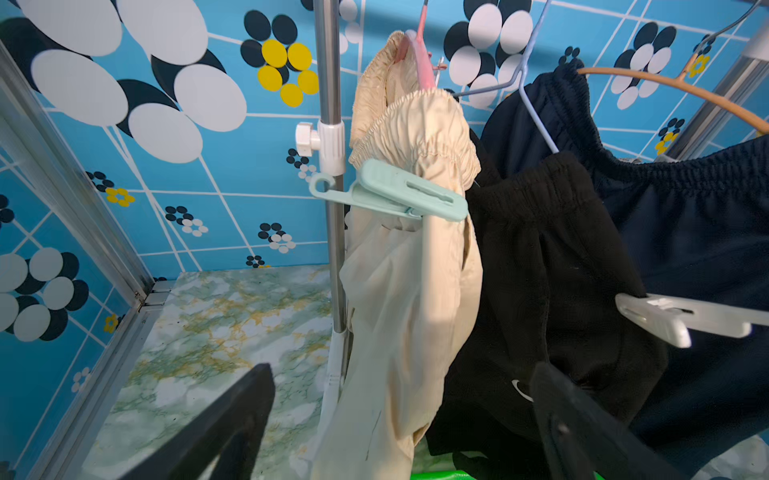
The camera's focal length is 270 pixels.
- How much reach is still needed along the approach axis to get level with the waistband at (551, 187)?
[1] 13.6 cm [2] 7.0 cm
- [1]
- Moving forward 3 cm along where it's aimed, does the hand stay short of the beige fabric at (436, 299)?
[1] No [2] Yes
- [2]
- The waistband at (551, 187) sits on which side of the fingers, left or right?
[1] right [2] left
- [1]
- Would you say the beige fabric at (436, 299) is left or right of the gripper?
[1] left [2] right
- [2]
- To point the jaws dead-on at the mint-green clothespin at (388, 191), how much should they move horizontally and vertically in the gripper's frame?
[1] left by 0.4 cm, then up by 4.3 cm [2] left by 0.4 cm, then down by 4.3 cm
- [1]
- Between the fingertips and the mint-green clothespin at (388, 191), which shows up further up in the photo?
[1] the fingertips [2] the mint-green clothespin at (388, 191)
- [2]
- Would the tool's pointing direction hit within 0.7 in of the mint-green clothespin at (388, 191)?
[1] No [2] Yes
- [1]
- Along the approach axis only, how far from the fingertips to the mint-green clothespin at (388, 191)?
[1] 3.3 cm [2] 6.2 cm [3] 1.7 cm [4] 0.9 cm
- [2]
